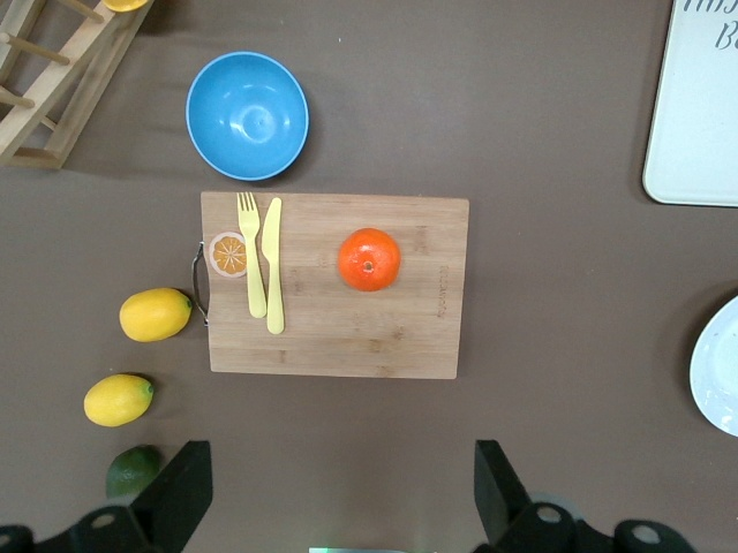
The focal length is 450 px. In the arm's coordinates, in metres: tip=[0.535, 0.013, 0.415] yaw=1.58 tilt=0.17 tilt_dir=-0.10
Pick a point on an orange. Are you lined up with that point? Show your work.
Orange: pixel (370, 258)
Going straight down, the gripper lands at: (369, 258)
Gap right in the picture ~ 0.002 m
Gap up in the picture ~ 0.000 m
Picture right, in the arm's axes = (cos(yaw), sin(yaw)) = (cos(1.58), sin(1.58)) = (-0.009, 1.000)
Picture up, in the arm's axes = (-sin(yaw), cos(yaw)) = (-1.000, -0.009)
Move = gap right * picture right + gap up * picture up = 0.002 * (-0.009, 1.000) + 0.000 * (-1.000, -0.009) = (0.000, 0.002) m
Target = tip + move = (0.535, 0.013) + (0.000, 0.002) = (0.535, 0.015) m
Distance to move = sqrt(0.000**2 + 0.002**2) = 0.002 m
Lined up (within 0.02 m)? 0.002 < 0.02, so yes
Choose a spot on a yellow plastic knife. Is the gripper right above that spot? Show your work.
Yellow plastic knife: pixel (270, 239)
Going straight down, the gripper lands at: (369, 258)
Gap right in the picture ~ -0.123 m
Gap up in the picture ~ 0.017 m
Picture right, in the arm's axes = (cos(yaw), sin(yaw)) = (cos(1.58), sin(1.58)) = (-0.009, 1.000)
Picture up, in the arm's axes = (-sin(yaw), cos(yaw)) = (-1.000, -0.009)
Move = gap right * picture right + gap up * picture up = -0.123 * (-0.009, 1.000) + 0.017 * (-1.000, -0.009) = (-0.016, -0.123) m
Target = tip + move = (0.535, 0.013) + (-0.016, -0.123) = (0.519, -0.110) m
Distance to move = sqrt((-0.016)**2 + (-0.123)**2) = 0.124 m
Lined up (within 0.02 m)? 0.124 >= 0.02, so no
